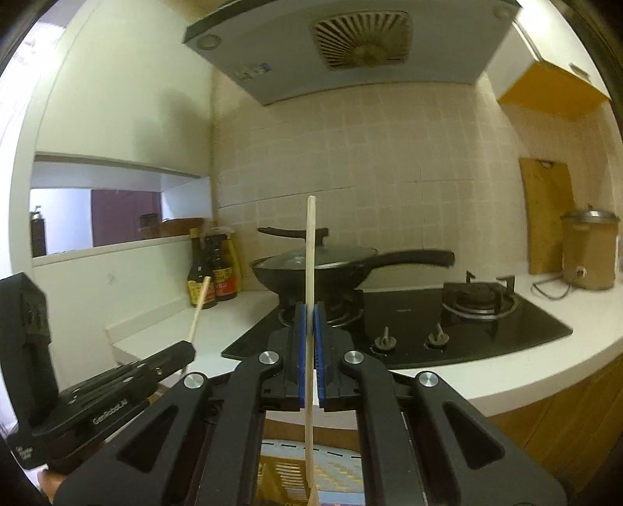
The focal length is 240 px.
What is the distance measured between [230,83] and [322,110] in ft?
1.668

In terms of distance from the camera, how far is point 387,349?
38.0cm

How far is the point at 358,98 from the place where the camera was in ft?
2.463

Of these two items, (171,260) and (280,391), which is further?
(171,260)

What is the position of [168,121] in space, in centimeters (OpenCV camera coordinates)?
(-52.1, -48.4, 66.8)

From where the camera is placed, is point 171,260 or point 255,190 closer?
point 171,260

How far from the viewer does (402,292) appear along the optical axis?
2.289ft

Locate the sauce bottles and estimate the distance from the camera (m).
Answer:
[217,267], 0.805 m

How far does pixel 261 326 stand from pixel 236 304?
248 millimetres

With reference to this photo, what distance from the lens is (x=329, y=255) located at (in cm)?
50.4

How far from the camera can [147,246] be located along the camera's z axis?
0.619 meters

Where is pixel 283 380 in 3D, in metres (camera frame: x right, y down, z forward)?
(-0.009, 0.043, 0.073)

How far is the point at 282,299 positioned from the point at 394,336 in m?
0.320

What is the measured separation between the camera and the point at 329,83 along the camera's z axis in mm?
738

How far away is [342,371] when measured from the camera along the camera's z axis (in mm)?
76

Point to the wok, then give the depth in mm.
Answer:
(337, 280), 476 mm

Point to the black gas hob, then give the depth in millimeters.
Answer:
[428,323], 461 millimeters

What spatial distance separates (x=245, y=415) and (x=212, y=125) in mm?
1158

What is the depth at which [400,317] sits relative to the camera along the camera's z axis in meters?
0.526
